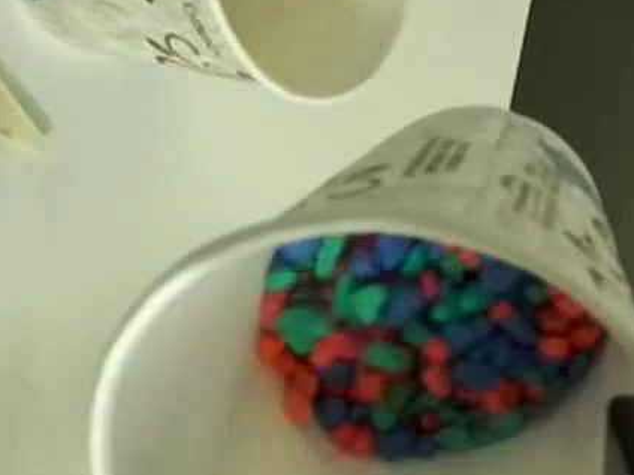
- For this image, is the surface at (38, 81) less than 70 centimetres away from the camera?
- Yep
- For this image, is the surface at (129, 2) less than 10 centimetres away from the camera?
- Nope
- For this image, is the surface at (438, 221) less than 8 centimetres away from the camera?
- Nope
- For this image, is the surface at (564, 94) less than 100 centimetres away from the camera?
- Yep
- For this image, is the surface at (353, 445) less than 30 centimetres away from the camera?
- Yep
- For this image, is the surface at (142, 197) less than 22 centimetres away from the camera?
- Nope
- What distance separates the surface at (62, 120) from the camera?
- 40.0 centimetres
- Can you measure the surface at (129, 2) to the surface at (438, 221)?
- 20.4 centimetres
